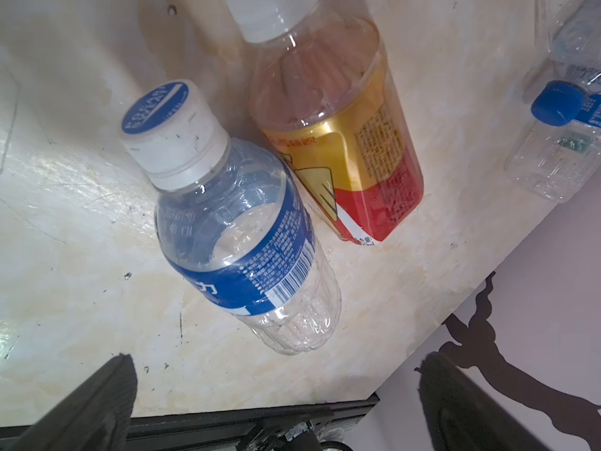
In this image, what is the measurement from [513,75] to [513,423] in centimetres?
28.2

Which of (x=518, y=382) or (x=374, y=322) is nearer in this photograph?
(x=374, y=322)

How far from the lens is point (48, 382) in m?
0.174

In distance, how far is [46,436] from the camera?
6.0 cm

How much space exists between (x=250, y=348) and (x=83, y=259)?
17.5 cm

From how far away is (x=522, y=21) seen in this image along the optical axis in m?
0.227

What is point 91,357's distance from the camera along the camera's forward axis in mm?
181

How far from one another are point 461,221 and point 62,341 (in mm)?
403

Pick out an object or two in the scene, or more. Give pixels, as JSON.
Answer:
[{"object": "clear blue-labelled plastic bottle", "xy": [243, 244]}]

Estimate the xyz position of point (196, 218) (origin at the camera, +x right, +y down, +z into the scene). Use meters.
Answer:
(-0.038, -0.003, 0.107)

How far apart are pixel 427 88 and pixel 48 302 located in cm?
25.5

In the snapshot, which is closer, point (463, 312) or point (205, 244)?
point (205, 244)

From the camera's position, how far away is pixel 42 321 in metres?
0.148

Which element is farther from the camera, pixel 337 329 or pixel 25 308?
pixel 337 329

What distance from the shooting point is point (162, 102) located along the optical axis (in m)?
0.091

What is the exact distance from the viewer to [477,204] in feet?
1.267

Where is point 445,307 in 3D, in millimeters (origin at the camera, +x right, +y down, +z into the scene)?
(253, 132, 577)

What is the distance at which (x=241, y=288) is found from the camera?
12.0cm
